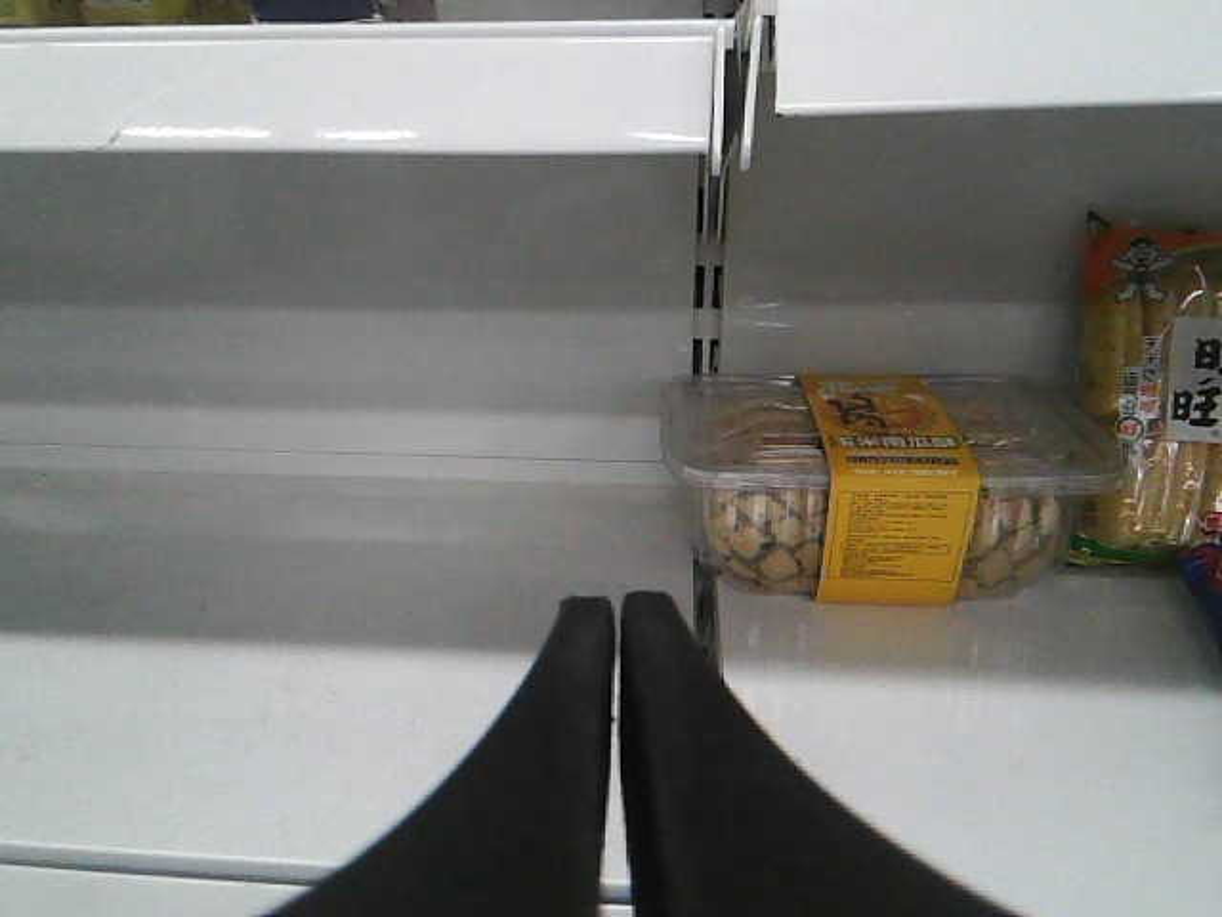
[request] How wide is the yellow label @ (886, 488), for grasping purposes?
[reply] approx. 7.2 cm
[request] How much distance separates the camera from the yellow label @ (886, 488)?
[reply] approx. 46.8 cm
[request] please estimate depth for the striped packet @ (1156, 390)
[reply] approx. 52.4 cm
